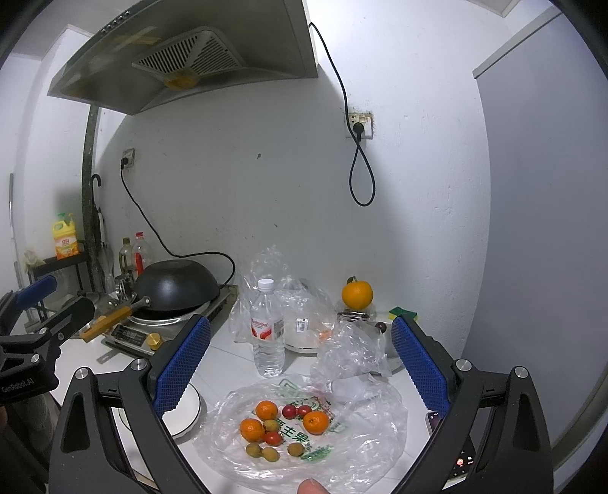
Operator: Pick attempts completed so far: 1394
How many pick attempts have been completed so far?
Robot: 1394 pick attempts
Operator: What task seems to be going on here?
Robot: Sorting or picking up fruit
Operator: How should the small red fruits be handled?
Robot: Grip gently to avoid crushing them
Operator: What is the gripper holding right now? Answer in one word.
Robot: Nothing
Operator: Which one is less deep in the scene, the plate seen at (186, 412) or pixel (276, 99)? Tell me briefly.
Robot: Closer: the plate seen at (186, 412)
Operator: What's the as-the-crow-flies distance from the plate seen at (186, 412) to the tangerines seen at (267, 410) (cm)? Tell me briefly.
Robot: Best guess: 16.0 cm.
